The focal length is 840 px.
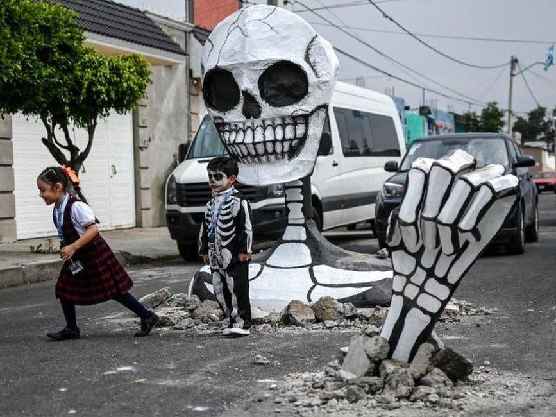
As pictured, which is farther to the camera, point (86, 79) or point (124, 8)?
point (124, 8)

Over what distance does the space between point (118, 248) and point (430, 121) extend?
112 ft

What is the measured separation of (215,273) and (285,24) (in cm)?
211

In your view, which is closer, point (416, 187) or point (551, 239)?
point (416, 187)

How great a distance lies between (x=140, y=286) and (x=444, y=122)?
140 ft

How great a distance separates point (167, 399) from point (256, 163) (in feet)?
9.32

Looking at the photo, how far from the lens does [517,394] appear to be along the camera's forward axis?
4.37 meters

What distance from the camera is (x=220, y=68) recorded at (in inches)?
273

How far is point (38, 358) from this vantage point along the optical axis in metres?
5.56

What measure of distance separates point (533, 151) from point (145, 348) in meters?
74.5

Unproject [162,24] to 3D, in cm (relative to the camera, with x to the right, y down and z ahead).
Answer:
(-256, -408, 1863)

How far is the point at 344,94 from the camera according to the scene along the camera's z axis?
1350 centimetres

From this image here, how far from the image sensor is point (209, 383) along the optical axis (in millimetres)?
4749

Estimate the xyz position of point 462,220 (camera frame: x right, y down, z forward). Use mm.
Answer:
(915, 59, 4150)

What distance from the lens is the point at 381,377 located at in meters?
4.36

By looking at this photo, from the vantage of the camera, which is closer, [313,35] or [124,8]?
[313,35]

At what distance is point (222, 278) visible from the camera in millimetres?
6292

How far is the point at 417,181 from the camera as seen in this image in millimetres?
4214

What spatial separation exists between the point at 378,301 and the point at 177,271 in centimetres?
470

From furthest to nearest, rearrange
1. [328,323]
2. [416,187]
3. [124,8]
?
[124,8] → [328,323] → [416,187]

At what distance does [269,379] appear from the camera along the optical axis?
4.80 metres

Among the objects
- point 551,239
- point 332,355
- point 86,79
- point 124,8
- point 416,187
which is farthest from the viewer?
point 124,8

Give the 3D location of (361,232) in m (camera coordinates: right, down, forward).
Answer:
(1.70, 0.49, 17.10)
